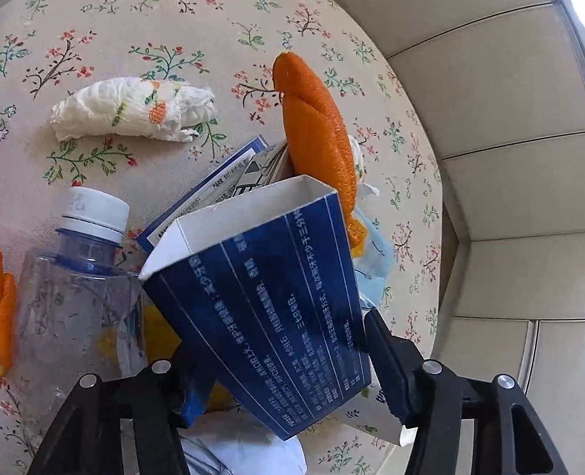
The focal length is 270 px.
Query: What is the depth value of pixel (332, 210)?
A. 3 cm
B. 4 cm
C. 5 cm
D. 7 cm
Result: D
Query: Distance, pixel (169, 372) to pixel (470, 266)?
A. 49 cm
B. 110 cm
C. 73 cm
Result: B
Query: Between pixel (123, 106) and pixel (470, 266), which is nearer the lens?
A. pixel (470, 266)
B. pixel (123, 106)
Result: B
Query: Distance from pixel (169, 49) to pixel (195, 316)?
A. 7 cm
B. 5 cm
C. 11 cm
D. 17 cm
Result: D
Query: Tell me if pixel (514, 262) is farther away than pixel (169, 372).
A. Yes
B. No
Result: A
Query: What distance is pixel (195, 316) from the camera at?
A. 4 cm
B. 6 cm
Result: B
